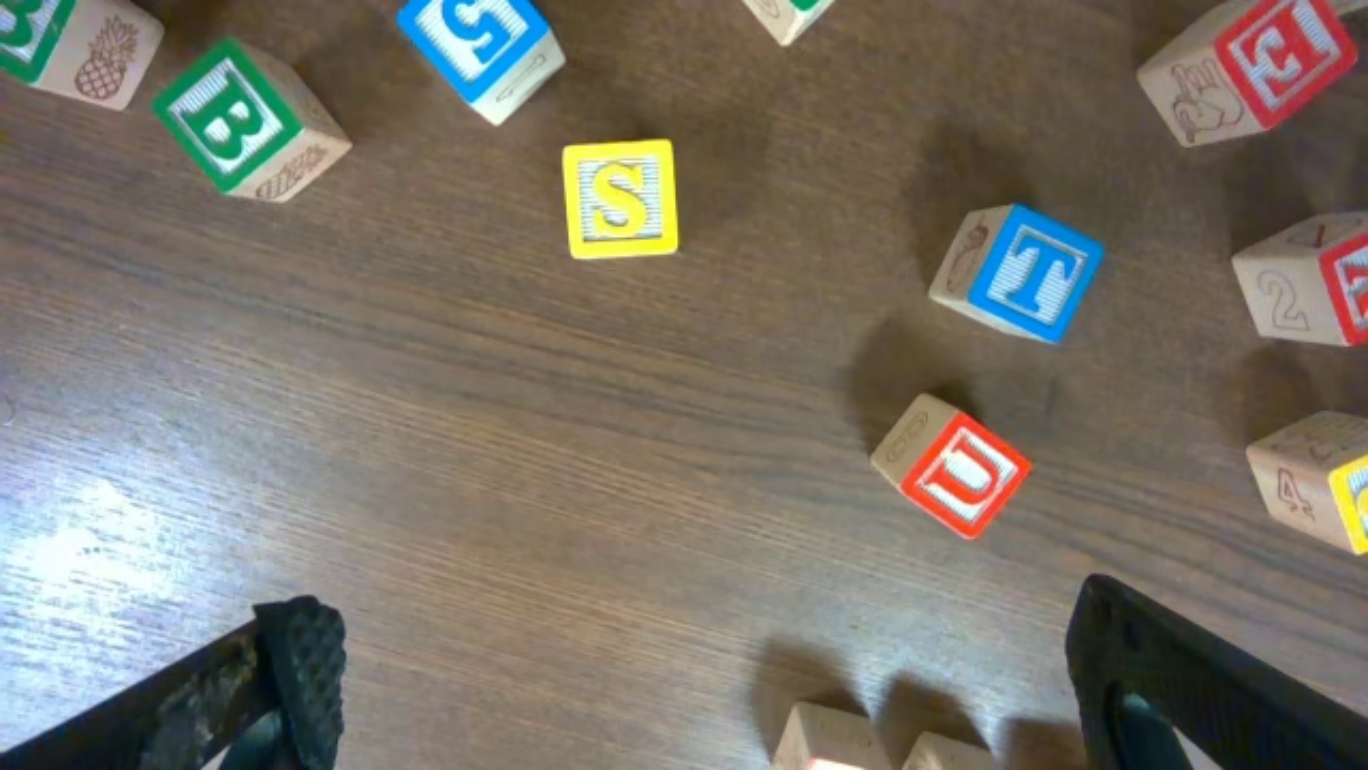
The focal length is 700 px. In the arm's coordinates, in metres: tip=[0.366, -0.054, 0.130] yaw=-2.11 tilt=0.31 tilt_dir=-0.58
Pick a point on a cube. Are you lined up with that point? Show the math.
Cube: pixel (1018, 268)
Going straight down, the gripper lands at: (675, 427)
Gap right in the picture ≈ 0.096 m
Gap up in the picture ≈ 0.054 m
Picture right, in the arm's axes = (cos(yaw), sin(yaw)) = (cos(-2.11), sin(-2.11)) = (-0.513, -0.858)
Picture up, in the arm's axes = (-sin(yaw), cos(yaw)) = (0.858, -0.513)
Move = gap right × picture right + gap up × picture up = 0.096 × (-0.513, -0.858) + 0.054 × (0.858, -0.513) = (-0.003, -0.110) m
Target = tip + move = (0.366, -0.054) + (-0.003, -0.110) = (0.363, -0.164) m
Length of the move = √((-0.003)² + (-0.110)²) = 0.110 m
Lined up (within 0.02 m)? 0.110 ≥ 0.02, so no
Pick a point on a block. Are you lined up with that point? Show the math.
Block: pixel (244, 116)
Going straight down, the gripper lands at: (675, 427)
Gap right in the picture ≈ -0.117 m
Gap up in the picture ≈ 0.091 m
Picture right, in the arm's axes = (cos(yaw), sin(yaw)) = (cos(-2.11), sin(-2.11)) = (-0.513, -0.858)
Picture up, in the arm's axes = (-sin(yaw), cos(yaw)) = (0.858, -0.513)
Move = gap right × picture right + gap up × picture up = -0.117 × (-0.513, -0.858) + 0.091 × (0.858, -0.513) = (0.138, 0.054) m
Target = tip + move = (0.366, -0.054) + (0.138, 0.054) = (0.504, 0.000) m
Length of the move = √(0.138² + 0.054²) = 0.148 m
Lined up (within 0.02 m)? 0.148 ≥ 0.02, so no
